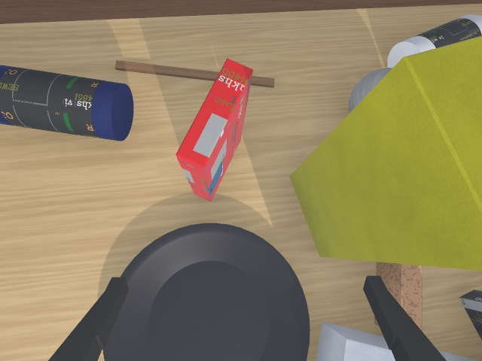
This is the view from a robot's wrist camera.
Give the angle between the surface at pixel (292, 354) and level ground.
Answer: 24°
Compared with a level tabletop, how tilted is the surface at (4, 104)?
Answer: 39°
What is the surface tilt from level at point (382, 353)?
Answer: 1°
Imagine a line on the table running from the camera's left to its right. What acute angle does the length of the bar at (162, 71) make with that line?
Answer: 5°
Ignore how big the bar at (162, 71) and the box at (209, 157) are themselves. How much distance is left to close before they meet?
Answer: 53 mm
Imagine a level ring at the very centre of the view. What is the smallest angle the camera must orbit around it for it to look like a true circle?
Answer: 14°
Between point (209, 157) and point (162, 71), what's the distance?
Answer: 165 mm
